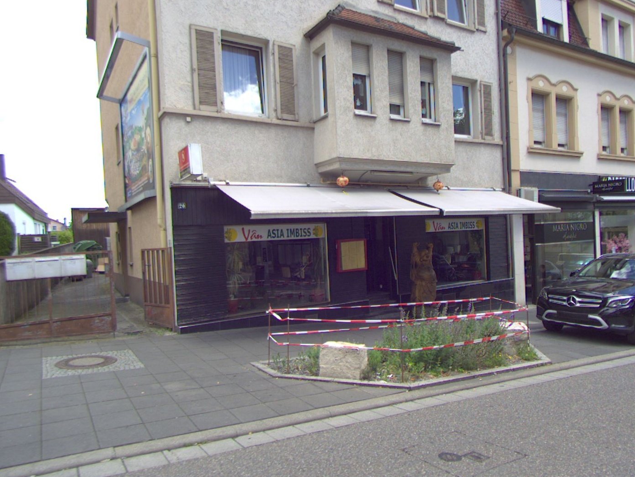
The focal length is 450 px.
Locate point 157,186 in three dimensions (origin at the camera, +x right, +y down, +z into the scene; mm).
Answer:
(-3104, -963, 8644)

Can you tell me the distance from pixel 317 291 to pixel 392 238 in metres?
2.41

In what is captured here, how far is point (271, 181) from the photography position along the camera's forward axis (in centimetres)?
908

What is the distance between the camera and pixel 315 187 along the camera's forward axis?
955cm

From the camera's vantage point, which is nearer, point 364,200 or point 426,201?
point 364,200

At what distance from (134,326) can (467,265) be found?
949 centimetres

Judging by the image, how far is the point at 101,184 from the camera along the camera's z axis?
653 inches

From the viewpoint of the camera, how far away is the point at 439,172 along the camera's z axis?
12.0 m

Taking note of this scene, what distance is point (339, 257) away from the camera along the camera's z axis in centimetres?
1014

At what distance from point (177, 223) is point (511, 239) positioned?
33.1ft

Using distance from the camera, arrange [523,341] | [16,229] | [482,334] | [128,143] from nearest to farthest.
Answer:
[482,334], [523,341], [128,143], [16,229]

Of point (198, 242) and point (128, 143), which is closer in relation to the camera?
point (198, 242)

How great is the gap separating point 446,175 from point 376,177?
2564 mm

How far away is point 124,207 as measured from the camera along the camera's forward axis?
39.3 ft

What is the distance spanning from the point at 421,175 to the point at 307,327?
203 inches

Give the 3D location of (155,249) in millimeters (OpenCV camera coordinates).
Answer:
(-3237, 220, 8919)

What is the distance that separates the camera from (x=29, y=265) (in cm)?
726

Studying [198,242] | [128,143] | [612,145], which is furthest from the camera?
[612,145]

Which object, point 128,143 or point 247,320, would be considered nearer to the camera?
point 247,320

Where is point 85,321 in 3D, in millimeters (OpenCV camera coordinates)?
(-4027, 1379, 7693)

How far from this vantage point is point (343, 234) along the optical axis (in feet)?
33.9

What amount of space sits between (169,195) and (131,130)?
3.14 m

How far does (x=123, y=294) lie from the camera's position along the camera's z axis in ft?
45.6
